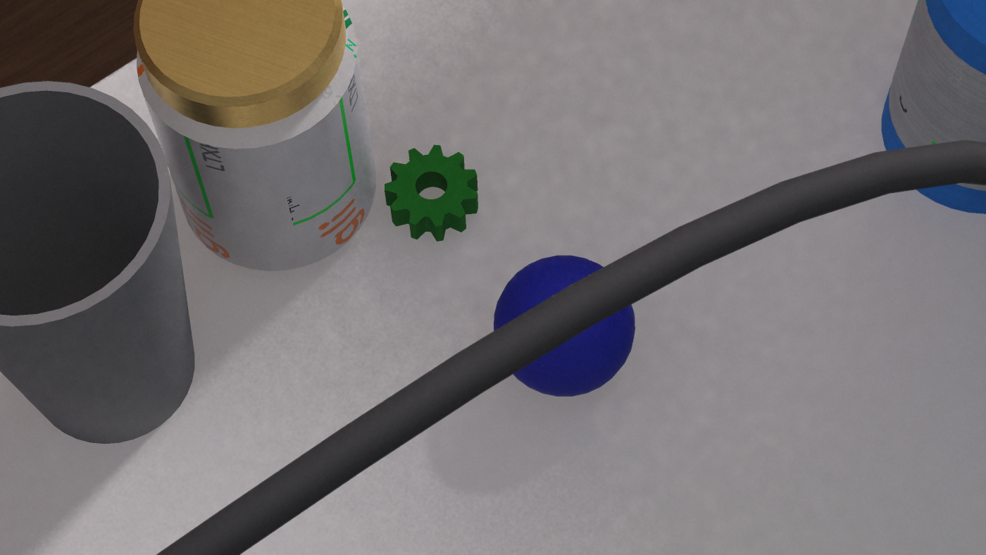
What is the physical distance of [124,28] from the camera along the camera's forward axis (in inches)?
42.51

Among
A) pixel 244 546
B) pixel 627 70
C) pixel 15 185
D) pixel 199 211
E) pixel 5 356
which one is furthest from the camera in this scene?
pixel 627 70

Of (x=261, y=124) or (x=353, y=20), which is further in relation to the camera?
(x=353, y=20)

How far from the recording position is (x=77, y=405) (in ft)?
1.736

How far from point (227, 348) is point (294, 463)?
267mm

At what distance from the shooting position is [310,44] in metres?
0.509

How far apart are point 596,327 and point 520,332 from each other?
0.218 metres

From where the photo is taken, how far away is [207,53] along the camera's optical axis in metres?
0.509

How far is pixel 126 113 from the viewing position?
49.3 centimetres

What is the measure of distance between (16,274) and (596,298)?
276 mm

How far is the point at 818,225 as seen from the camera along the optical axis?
0.597m

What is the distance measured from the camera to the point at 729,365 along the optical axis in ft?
1.887

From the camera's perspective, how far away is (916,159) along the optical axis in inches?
13.52

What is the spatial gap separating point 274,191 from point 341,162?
2.3 centimetres

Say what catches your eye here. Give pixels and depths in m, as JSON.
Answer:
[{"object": "cup", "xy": [73, 247], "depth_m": 0.559}, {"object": "gear", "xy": [439, 208], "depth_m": 0.590}]

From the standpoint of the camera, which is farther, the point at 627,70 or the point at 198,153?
the point at 627,70

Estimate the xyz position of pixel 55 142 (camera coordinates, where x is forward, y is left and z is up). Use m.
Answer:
(0.516, 0.122, 0.038)

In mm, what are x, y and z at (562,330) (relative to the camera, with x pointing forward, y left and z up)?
(324, -12, -9)
